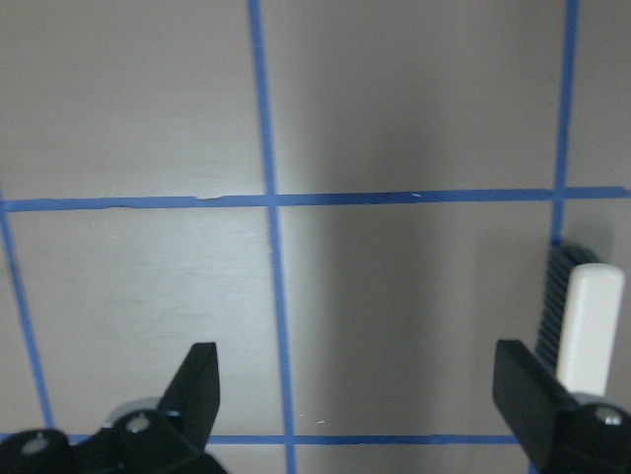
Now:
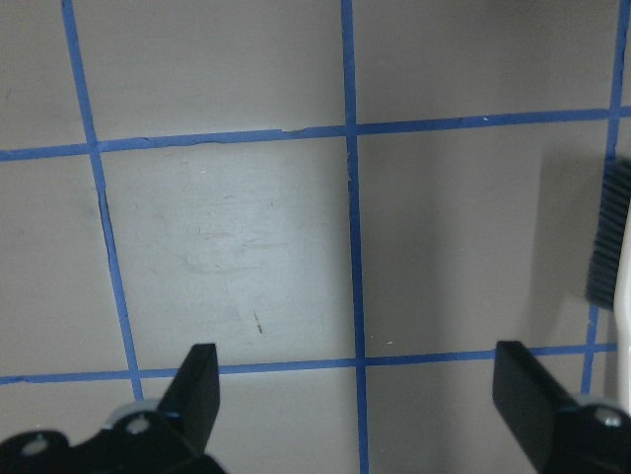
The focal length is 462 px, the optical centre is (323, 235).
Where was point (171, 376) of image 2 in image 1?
hidden
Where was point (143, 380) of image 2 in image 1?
hidden
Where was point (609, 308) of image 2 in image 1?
hidden
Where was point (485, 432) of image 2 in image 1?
out of view
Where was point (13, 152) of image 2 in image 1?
out of view
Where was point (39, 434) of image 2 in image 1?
on the gripper
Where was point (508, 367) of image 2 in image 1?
on the gripper
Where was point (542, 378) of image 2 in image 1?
on the gripper
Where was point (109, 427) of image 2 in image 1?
on the gripper
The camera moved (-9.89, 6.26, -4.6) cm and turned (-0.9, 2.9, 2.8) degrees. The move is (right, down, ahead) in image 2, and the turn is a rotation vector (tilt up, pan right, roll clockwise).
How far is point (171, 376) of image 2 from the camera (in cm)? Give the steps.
Same point in image 1: hidden, so can't triangulate
Depth ≈ 48.8 cm
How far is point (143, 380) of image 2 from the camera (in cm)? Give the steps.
Same point in image 1: hidden, so can't triangulate
Depth ≈ 48.9 cm
